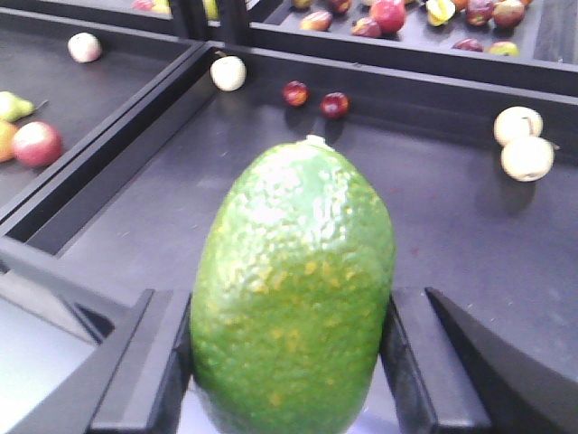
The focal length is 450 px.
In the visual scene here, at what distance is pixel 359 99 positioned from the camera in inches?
42.41

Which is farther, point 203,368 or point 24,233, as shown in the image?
point 24,233

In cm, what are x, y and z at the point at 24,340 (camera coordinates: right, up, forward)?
(-87.1, -46.0, 151.7)

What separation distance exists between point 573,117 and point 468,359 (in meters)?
0.995

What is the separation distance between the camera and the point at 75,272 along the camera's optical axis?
712 mm

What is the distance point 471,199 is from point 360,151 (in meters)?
0.243

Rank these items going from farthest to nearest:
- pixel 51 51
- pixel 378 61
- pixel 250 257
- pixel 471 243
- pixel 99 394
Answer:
pixel 51 51 > pixel 378 61 > pixel 471 243 > pixel 250 257 > pixel 99 394

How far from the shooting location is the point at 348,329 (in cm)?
11.6

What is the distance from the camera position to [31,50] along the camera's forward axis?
1427 millimetres

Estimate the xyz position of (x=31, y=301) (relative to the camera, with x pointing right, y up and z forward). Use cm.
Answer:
(-74.0, -28.7, 132.0)

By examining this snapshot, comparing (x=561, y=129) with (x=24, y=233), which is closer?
(x=24, y=233)

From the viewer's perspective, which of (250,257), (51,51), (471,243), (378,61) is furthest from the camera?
(51,51)

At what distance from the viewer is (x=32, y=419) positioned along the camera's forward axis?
0.079m

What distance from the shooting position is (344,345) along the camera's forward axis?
11.6 centimetres

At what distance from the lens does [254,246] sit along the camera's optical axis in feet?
0.380

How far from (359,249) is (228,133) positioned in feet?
3.095

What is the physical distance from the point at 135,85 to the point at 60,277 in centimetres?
66.7

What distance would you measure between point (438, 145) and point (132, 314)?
0.914m

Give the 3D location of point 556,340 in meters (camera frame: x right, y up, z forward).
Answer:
(0.380, -0.193, 0.633)

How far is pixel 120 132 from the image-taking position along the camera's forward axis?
3.132 feet

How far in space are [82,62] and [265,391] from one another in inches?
56.25

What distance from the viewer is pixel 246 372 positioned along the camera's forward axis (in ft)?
0.375

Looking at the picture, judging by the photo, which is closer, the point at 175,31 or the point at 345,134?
the point at 345,134
